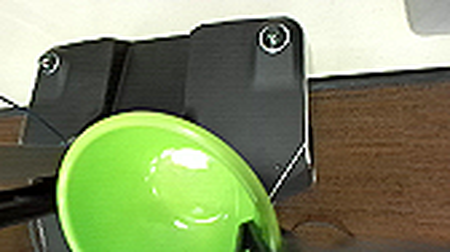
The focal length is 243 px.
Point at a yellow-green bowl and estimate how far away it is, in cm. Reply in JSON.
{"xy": [162, 189], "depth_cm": 16.7}
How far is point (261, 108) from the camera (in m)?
0.437
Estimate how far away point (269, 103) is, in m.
0.435
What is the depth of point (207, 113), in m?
0.463
